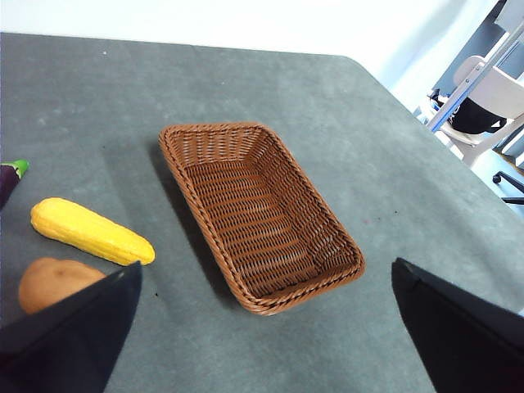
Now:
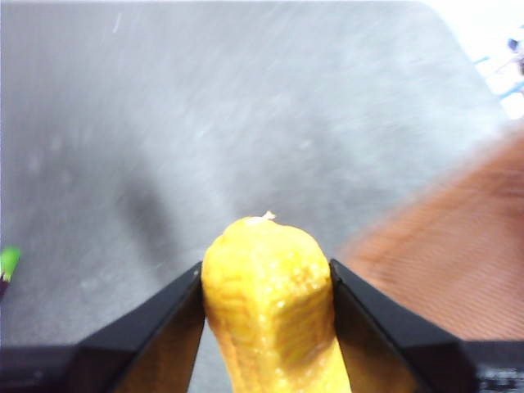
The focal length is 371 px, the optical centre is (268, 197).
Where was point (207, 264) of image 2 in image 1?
moved
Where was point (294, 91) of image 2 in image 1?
[247, 97]
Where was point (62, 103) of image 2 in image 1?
[69, 87]
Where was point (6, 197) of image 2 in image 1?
[25, 134]
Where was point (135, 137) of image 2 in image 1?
[122, 111]
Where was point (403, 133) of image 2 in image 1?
[337, 130]
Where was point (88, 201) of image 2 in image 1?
[86, 142]
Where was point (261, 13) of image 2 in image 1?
[221, 51]
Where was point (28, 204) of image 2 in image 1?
[40, 139]
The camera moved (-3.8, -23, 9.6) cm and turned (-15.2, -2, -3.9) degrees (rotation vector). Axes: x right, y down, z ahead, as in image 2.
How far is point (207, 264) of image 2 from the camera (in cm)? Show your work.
In image 1: it moved, so can't triangulate
Depth ≈ 11.5 cm
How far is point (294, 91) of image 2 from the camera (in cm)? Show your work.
In image 1: (247, 97)
Lens distortion: small
With the camera's turn undone = (247, 97) rotated by (15.2, 2, 3.9) degrees = (270, -20)
Parallax in y = -20 − 91 = -111 px
Pixels from centre = -20 − 197 = -217 px
Depth = (focal length × move down − pixels from centre × move ahead) ÷ parallax = (371 × (-23) − (-217) × 9.6) ÷ (-111) = (-8533 − (-2083.2)) ÷ (-111) = -6449.8 ÷ (-111) = 58.1 cm
